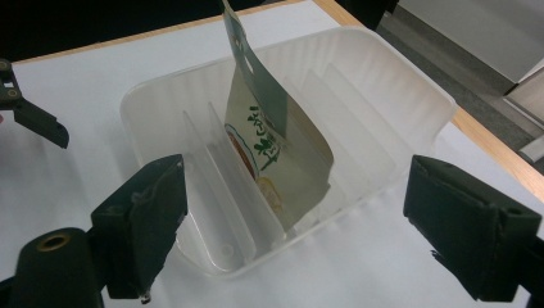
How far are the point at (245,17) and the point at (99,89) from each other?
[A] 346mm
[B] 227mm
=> [B]
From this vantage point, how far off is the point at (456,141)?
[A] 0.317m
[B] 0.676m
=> [A]
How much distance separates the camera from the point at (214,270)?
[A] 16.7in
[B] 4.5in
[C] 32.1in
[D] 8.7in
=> [D]
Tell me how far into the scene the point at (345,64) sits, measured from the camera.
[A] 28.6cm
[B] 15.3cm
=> [A]
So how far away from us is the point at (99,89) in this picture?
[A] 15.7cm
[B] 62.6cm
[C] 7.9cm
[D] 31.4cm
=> [D]
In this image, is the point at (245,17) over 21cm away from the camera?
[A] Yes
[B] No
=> [A]
